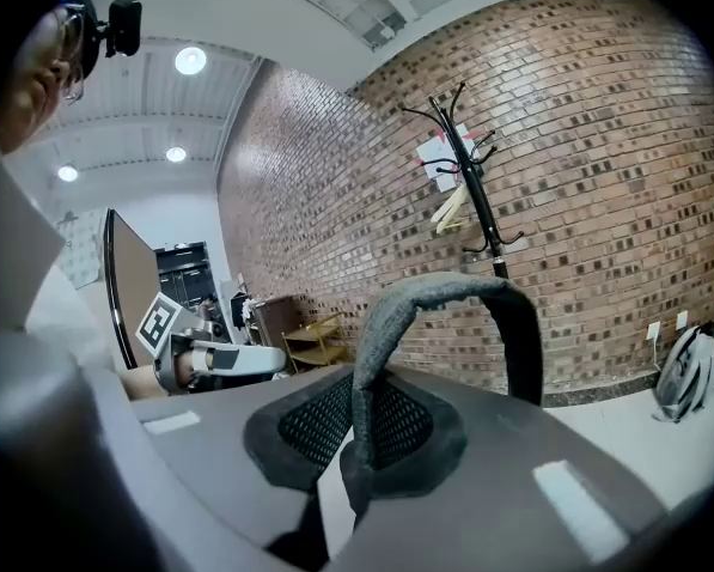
Input: I want the one farther from the camera, pixel x=313, y=314 or pixel x=467, y=213.
A: pixel x=313, y=314
B: pixel x=467, y=213
Output: A
Input: ok so pixel x=386, y=157 and pixel x=304, y=128, which one is further away from the camera in this shot
A: pixel x=304, y=128
B: pixel x=386, y=157
Output: A
Input: Where along the depth axis is pixel x=254, y=126, counting from the camera?
A: 2214 mm
B: 1527 mm
Output: A
